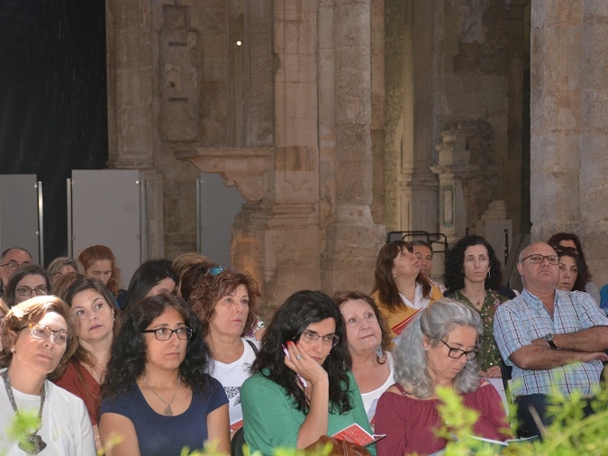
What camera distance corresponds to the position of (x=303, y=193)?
13141 millimetres

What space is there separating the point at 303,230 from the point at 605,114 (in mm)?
4420

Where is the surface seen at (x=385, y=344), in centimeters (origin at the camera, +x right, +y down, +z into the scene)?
(42, 59, 558)

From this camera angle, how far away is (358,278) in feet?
41.5

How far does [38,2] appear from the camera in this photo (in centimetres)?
1626

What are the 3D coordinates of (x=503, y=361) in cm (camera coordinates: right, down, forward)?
(107, 72, 592)

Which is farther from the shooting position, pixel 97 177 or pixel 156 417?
pixel 97 177

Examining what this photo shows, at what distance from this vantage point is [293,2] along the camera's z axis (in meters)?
13.0

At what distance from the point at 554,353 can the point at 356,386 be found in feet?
4.67

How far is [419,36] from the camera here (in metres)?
19.4

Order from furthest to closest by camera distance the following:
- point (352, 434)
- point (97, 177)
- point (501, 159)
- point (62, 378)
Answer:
point (501, 159) > point (97, 177) > point (62, 378) > point (352, 434)

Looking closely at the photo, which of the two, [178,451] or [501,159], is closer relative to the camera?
[178,451]

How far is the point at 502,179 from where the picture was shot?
19240 millimetres

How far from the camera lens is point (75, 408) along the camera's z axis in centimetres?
400

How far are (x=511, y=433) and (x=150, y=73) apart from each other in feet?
46.9

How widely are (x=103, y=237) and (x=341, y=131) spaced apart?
3.14 m

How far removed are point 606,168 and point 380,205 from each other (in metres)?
10.1

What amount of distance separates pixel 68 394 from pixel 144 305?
23.2 inches

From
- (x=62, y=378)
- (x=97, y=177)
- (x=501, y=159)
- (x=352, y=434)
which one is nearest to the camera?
(x=352, y=434)

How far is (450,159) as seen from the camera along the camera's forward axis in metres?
18.3

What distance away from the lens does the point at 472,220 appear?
60.1 ft

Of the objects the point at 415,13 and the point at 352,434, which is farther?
the point at 415,13

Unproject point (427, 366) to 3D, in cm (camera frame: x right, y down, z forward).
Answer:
(50, 56, 450)
